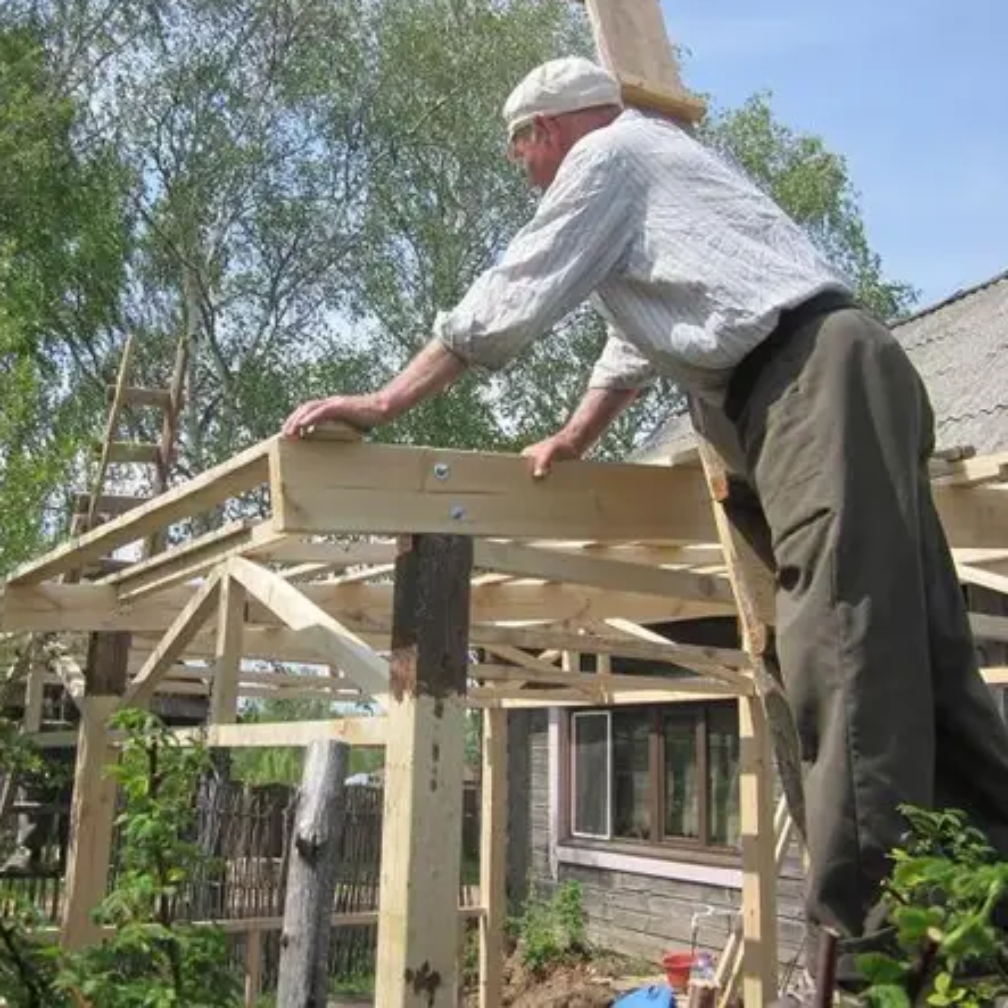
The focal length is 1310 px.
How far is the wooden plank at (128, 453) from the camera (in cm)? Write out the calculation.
Edge pixels: (105, 451), (160, 455)
Real span ≈ 26.4 cm
Span in pixels = √((160 − 105)² + (455 − 451)²) = 55 px
Distance = focal length × real span ÷ span in pixels = 1310 × 26.4 ÷ 55 = 628.8 cm
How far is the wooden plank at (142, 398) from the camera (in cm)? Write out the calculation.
Edge pixels: (106, 394), (171, 398)
Real span ≈ 34.7 cm
Span in pixels = √((171 − 106)² + (398 − 394)²) = 65 px
Distance = focal length × real span ÷ span in pixels = 1310 × 34.7 ÷ 65 = 699.3 cm
